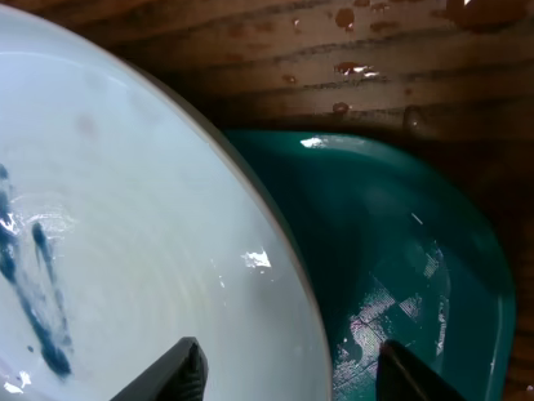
From the tips of the fingers, how far forward along the approach axis is the turquoise tray at (399, 246)? [cm] Digits only.
3.4

how far left or right do the fingers have to go to be in line with the turquoise tray at (399, 246)
[cm] Digits only. Use signs: + is right.
3.2

Self-check: in my camera frame, up or down to aim at the turquoise tray at (399, 246)?
up

